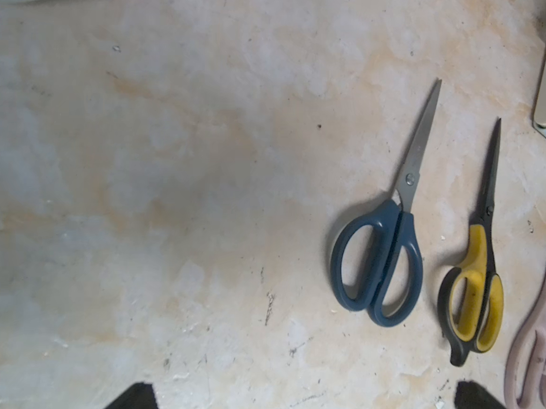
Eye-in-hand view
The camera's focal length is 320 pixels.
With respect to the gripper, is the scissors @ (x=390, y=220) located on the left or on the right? right
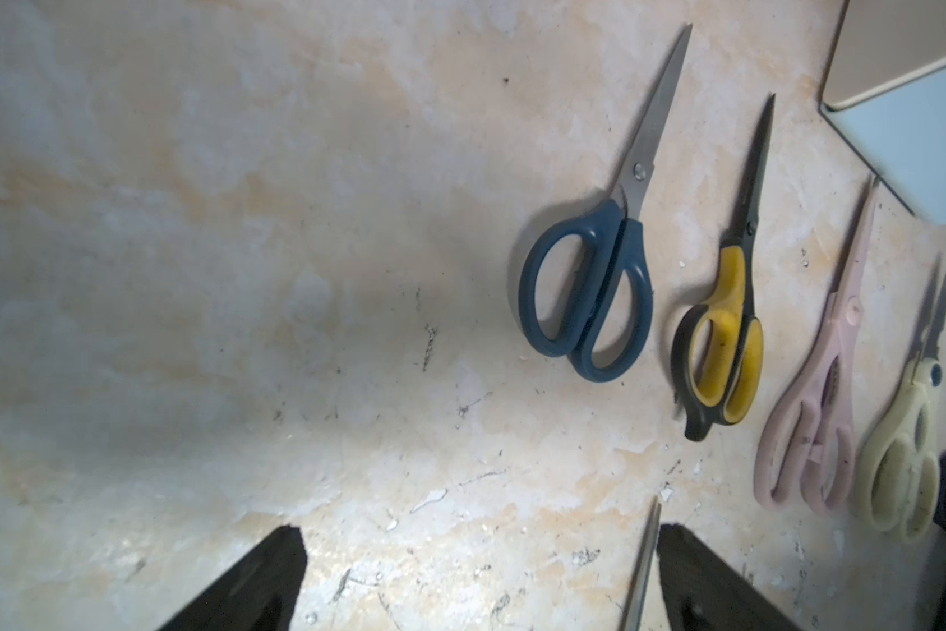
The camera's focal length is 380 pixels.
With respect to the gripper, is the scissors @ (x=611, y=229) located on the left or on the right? right
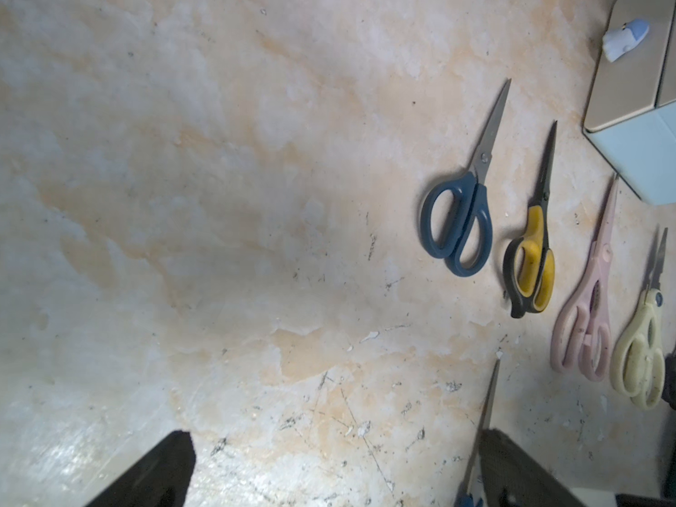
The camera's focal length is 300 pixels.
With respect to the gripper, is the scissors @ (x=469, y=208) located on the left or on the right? right
